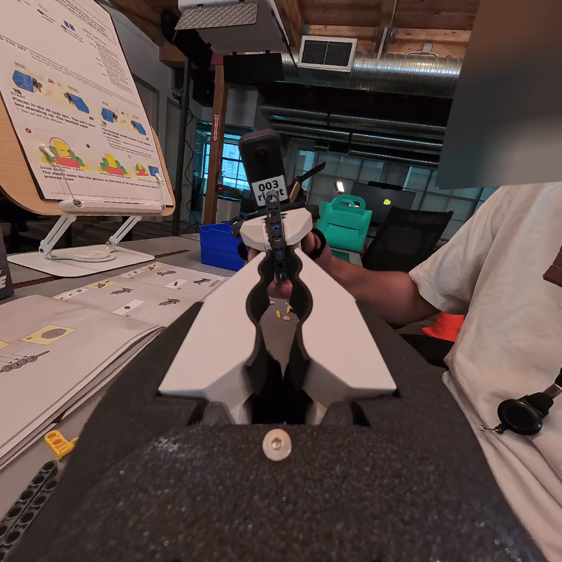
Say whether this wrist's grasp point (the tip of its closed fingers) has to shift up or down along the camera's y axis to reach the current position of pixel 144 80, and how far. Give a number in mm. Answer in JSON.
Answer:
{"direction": "up", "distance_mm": 3436}

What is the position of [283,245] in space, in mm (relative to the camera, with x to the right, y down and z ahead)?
(1, -21, 141)

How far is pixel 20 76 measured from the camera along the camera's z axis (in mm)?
356

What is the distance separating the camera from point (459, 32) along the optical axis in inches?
121.84

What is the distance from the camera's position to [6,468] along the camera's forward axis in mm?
157

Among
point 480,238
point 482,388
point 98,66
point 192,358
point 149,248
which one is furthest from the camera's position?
point 149,248

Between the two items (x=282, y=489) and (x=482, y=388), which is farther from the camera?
(x=482, y=388)

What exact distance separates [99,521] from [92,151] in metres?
0.588

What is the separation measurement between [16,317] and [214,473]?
1.275 ft

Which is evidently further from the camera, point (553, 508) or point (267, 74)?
point (267, 74)

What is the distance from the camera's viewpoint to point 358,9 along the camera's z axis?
10.066 ft

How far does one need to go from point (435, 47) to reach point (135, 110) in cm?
459.7

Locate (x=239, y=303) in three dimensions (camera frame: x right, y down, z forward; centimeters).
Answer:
(-1.7, 0.9, 9.5)

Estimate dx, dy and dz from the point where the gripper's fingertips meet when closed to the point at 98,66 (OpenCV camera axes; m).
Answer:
(-0.374, -0.425, 0.331)

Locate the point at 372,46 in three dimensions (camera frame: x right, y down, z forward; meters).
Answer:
(1.307, -3.354, 3.379)

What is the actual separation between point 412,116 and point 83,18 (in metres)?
5.781

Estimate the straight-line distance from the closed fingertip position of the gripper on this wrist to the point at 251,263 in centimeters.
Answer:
3.5

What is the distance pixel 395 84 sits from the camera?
3065 millimetres

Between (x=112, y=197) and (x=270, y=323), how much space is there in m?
0.397

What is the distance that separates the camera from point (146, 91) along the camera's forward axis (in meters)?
4.242

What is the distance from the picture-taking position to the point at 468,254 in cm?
36.8

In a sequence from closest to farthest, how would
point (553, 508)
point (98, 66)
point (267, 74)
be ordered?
point (553, 508) < point (98, 66) < point (267, 74)

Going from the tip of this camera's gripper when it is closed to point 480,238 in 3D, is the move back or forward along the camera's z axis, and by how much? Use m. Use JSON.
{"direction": "forward", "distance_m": 0.204}

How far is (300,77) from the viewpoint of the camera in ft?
10.859

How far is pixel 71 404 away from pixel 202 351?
0.222 metres

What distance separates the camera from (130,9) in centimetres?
341.6

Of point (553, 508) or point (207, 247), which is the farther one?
point (207, 247)
